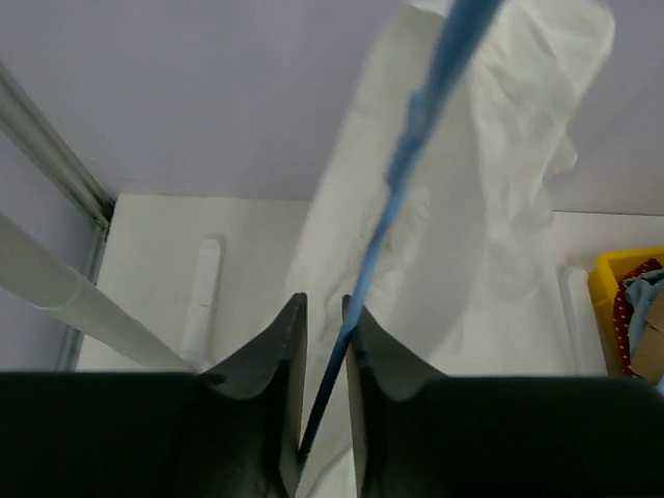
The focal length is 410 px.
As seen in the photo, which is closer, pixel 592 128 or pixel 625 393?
pixel 625 393

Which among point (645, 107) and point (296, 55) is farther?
point (645, 107)

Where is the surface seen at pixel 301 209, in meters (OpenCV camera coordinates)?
(-0.048, -0.066, 0.610)

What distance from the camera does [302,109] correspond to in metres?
0.435

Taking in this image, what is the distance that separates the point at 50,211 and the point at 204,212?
0.189m

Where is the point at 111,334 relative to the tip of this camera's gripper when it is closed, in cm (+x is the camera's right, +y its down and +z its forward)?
(-12.2, 2.6, 7.4)

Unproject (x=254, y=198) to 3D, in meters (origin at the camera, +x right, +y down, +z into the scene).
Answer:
(-0.118, -0.081, 0.606)

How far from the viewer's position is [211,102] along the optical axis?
42.4 centimetres

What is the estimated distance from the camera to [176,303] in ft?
1.751

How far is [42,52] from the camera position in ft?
1.197

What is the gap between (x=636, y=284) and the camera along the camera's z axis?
518 mm

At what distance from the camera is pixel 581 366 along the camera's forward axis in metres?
0.538

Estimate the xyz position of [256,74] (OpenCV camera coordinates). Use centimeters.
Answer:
(-7.4, -17.3, 39.0)

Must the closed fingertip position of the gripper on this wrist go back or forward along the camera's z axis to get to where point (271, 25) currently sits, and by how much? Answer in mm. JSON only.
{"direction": "forward", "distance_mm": 194}

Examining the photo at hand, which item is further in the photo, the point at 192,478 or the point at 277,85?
the point at 277,85

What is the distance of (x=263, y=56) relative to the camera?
371 millimetres

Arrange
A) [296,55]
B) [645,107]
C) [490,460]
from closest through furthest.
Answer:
[490,460] → [296,55] → [645,107]

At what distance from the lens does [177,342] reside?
0.513m

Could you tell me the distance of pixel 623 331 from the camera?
506mm

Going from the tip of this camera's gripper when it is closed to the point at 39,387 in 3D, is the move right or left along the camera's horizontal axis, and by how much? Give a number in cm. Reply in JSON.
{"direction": "left", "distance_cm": 2.2}

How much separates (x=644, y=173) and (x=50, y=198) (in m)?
0.781

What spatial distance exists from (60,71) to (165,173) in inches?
6.99

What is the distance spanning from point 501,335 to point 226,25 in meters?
0.497

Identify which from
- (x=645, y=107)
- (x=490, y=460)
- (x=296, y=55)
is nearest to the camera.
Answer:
(x=490, y=460)

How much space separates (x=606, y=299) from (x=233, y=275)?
1.678 feet

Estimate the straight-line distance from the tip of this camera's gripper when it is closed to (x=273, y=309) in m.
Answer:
0.405

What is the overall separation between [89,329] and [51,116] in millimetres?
354
